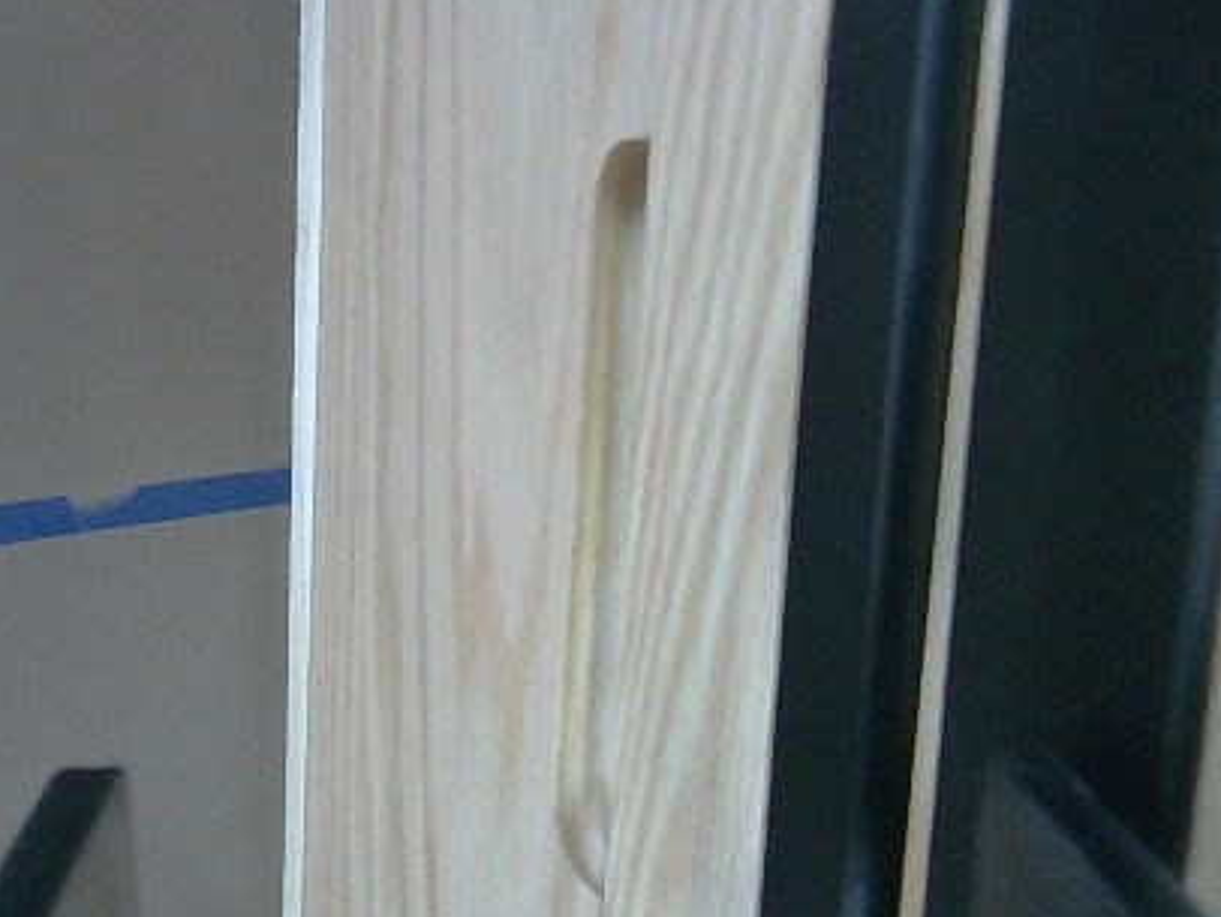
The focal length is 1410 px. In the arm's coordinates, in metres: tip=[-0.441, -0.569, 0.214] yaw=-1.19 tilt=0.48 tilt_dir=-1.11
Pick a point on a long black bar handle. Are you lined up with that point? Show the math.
Long black bar handle: at (879, 500)
Going straight down, the gripper lands at: (122, 494)
Error right in the image ≈ 0.015 m
Error up in the image ≈ 0.039 m
Image right, in the arm's axes = (cos(yaw), sin(yaw)) = (cos(-1.19), sin(-1.19)) = (0.372, -0.928)
Image up, in the arm's axes = (-sin(yaw), cos(yaw)) = (0.928, 0.372)
Move = error right × image right + error up × image up = 0.015 × (0.372, -0.928) + 0.039 × (0.928, 0.372) = (0.042, 0.001) m
Target = tip + move = (-0.441, -0.569) + (0.042, 0.001) = (-0.399, -0.568) m
Length of the move = √(0.042² + 0.001²) = 0.042 m
Lined up (within 0.02 m)? 0.042 ≥ 0.02, so no
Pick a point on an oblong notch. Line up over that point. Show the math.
Oblong notch: at (602, 500)
Going straight down, the gripper lands at: (122, 494)
Error right in the image ≈ 0.046 m
Error up in the image ≈ 0.019 m
Image right, in the arm's axes = (cos(yaw), sin(yaw)) = (cos(-1.19), sin(-1.19)) = (0.372, -0.928)
Image up, in the arm's axes = (-sin(yaw), cos(yaw)) = (0.928, 0.372)
Move = error right × image right + error up × image up = 0.046 × (0.372, -0.928) + 0.019 × (0.928, 0.372) = (0.035, -0.036) m
Target = tip + move = (-0.441, -0.569) + (0.035, -0.036) = (-0.406, -0.605) m
Length of the move = √(0.035² + (-0.036)²) = 0.050 m
Lined up already (within 0.02 m)? 0.050 ≥ 0.02, so no
